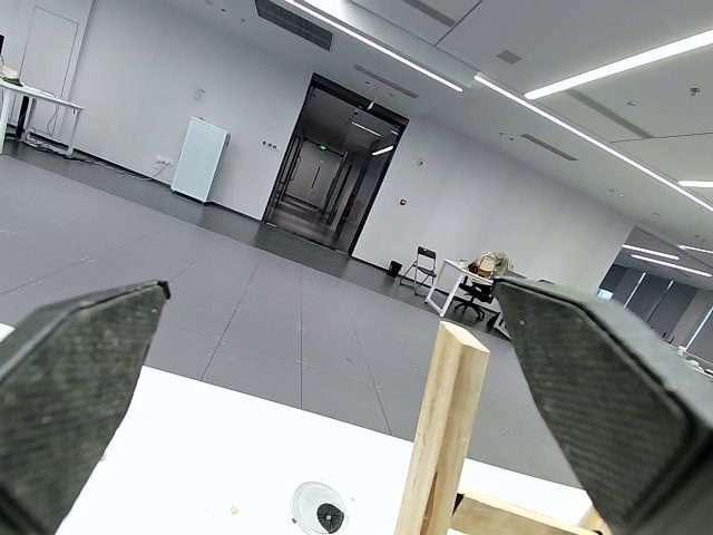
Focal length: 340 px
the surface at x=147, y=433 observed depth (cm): 33
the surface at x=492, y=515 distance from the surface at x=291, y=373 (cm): 180
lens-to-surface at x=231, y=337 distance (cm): 204
